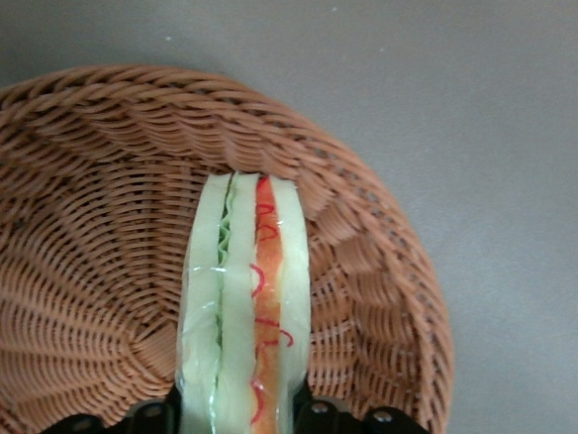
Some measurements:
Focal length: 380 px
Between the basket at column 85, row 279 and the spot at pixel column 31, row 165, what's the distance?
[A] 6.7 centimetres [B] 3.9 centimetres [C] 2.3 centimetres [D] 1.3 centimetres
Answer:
[A] 6.7 centimetres
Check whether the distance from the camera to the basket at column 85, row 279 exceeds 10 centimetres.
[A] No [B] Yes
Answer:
[B] Yes
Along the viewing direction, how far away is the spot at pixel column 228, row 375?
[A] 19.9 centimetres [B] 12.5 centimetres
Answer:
[B] 12.5 centimetres
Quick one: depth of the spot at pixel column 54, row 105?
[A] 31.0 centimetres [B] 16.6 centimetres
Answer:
[B] 16.6 centimetres
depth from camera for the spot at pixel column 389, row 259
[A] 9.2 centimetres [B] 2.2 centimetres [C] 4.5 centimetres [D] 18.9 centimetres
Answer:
[D] 18.9 centimetres
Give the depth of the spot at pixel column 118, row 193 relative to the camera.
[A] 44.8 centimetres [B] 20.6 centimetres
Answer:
[B] 20.6 centimetres
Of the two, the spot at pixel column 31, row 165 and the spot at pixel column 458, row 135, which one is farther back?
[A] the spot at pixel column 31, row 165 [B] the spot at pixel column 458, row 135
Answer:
[B] the spot at pixel column 458, row 135
